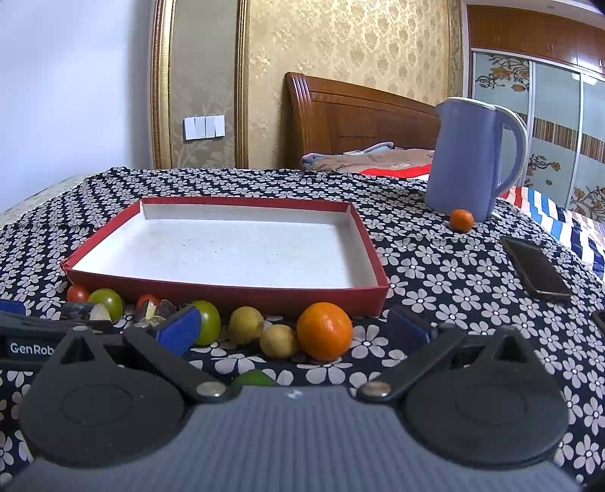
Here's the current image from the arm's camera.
<question>What is the Euclidean distance between pixel (x=448, y=238) and the dark phone at (x=534, y=268)? Report lengths in centimeters.</question>
<answer>14.9 cm</answer>
<question>how about pixel (x=458, y=70), is it farther than 110 cm from the camera
(Y/N)</question>
<answer>Y</answer>
<question>How far are pixel (x=75, y=220) and the green fruit at (x=252, y=377) from each other? Report lengths in centimeters.</question>
<answer>47.7 cm</answer>
<question>What's the length of the vector from pixel (x=126, y=60) to pixel (x=242, y=92)? Report lengths in centimeters.</question>
<answer>52.4 cm</answer>
<question>What distance separates the green fruit at (x=252, y=377) from the camera? Report lengths in centimeters.</question>
<answer>15.1 cm</answer>
<question>For this image, determine the depth of the dark phone at (x=534, y=268). Report lengths in centimeters.</question>
<answer>29.0 cm</answer>
<question>Depth to pixel (x=86, y=206), please. Report lengths in centimeters.</question>
<answer>47.2 cm</answer>
<question>Which is nearer to us in this shot, pixel (x=448, y=238) or pixel (x=126, y=60)?</question>
<answer>pixel (x=448, y=238)</answer>
